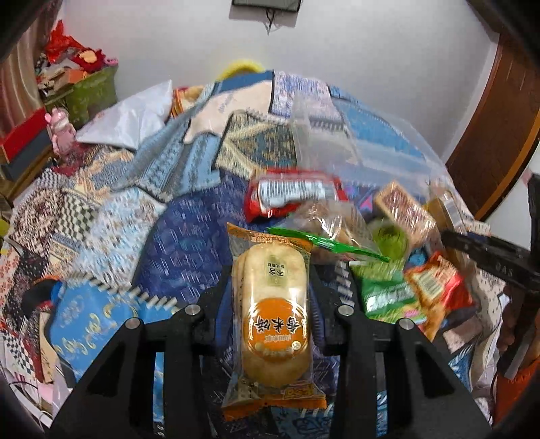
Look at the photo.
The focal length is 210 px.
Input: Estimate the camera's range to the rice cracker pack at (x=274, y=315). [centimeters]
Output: About 8.2 centimeters from the camera.
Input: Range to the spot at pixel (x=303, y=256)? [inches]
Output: I'd estimate 4.3 inches.
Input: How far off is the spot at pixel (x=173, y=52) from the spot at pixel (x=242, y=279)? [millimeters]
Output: Roughly 1532 millimeters.
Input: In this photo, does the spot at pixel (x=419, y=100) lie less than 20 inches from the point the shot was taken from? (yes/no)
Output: no
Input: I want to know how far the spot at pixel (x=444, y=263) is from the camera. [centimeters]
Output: I'd say 15.5 centimeters.
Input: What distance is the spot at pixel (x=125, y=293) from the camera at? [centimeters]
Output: Somewhere near 13.4 centimeters.
